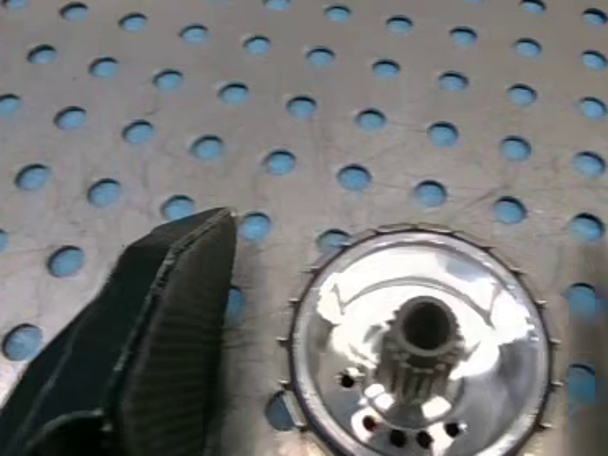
* **the point at (479, 195) depth (from camera):** 124 mm
* **far object the point at (484, 433) vs the point at (229, 54):** the point at (229, 54)
* **distance to the point at (255, 108) minus distance to the point at (149, 329):** 65 mm
* **the point at (219, 183) depth estimate:** 127 mm
* **range the point at (219, 183) to the point at (229, 54):** 35 mm
* **camera range to the point at (600, 228):** 120 mm
